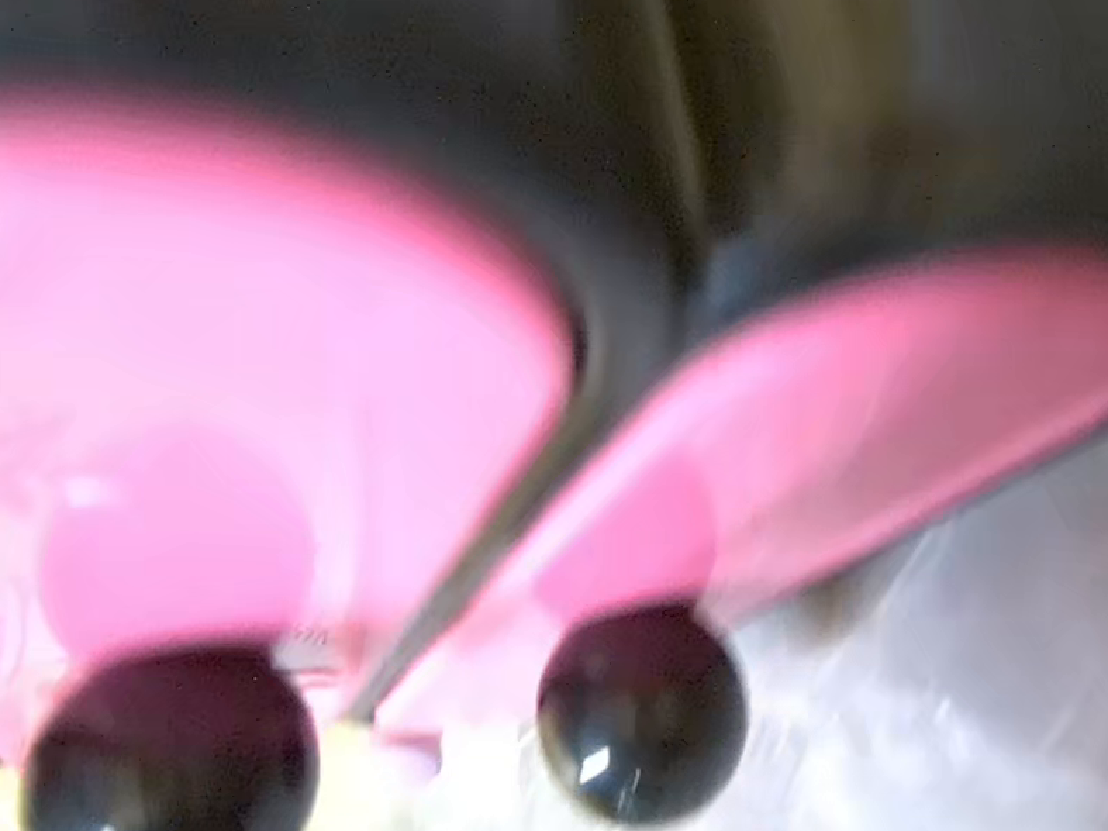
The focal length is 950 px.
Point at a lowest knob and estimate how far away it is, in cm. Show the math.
Position in the image: (639, 714)
Endpoints: (617, 612), (670, 825)
Span in the image = sqrt((670 - 617)^2 + (825 - 612)^2) = 219 px
Physical span ≈ 2.9 cm
Distance = focal length * physical span / span in the image = 950 * 2.9 / 219 = 12.6 cm
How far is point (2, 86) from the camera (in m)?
0.044
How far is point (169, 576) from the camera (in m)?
0.092
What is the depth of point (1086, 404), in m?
0.098
